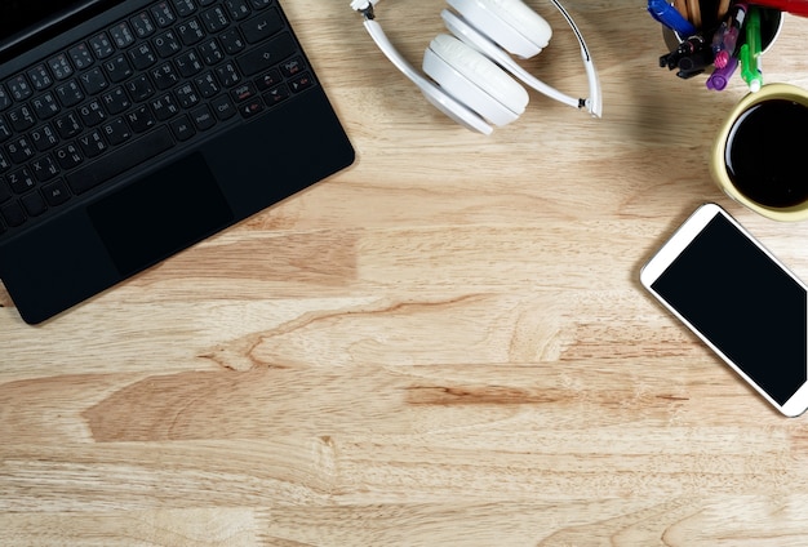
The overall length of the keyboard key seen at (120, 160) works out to 82 millimeters.
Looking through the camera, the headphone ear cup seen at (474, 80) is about 812 millimeters away.
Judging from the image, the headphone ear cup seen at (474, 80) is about 76 millimeters long.
